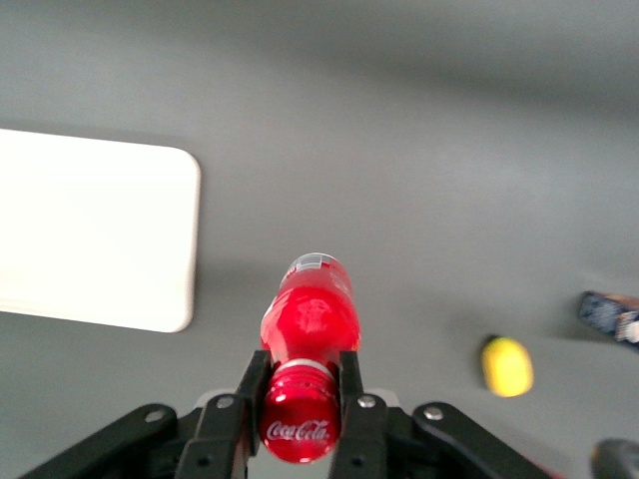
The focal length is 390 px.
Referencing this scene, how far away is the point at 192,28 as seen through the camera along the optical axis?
46.7cm

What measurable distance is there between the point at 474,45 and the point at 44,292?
0.645 metres

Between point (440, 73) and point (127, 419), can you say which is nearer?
point (127, 419)

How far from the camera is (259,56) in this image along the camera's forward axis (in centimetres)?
47.0

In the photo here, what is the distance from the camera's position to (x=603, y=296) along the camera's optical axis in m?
0.474

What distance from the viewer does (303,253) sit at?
50.1cm

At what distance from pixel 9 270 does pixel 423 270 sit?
558mm

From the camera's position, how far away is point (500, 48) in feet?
1.506

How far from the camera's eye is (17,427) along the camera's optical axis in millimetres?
549

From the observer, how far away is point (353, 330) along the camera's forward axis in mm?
162

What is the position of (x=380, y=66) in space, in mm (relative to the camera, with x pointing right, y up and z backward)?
(69, 212, -467)

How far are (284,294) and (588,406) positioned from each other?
1.787 feet

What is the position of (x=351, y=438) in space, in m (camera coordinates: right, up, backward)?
(0.006, -0.044, -0.085)

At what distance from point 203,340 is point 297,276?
0.381 m

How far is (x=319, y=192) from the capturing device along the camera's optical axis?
490 mm

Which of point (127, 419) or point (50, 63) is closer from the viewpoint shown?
point (127, 419)

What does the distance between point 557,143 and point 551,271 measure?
163 millimetres

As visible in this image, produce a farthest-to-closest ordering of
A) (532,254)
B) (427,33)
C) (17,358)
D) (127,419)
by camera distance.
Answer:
(17,358)
(532,254)
(427,33)
(127,419)

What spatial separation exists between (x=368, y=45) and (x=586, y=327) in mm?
459

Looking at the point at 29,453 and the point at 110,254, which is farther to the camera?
the point at 29,453

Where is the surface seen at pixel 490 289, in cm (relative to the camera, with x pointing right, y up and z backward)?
(21.7, -6.5, -50.0)

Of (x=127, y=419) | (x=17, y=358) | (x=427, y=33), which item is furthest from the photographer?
(x=17, y=358)

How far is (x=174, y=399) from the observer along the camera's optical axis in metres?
0.537
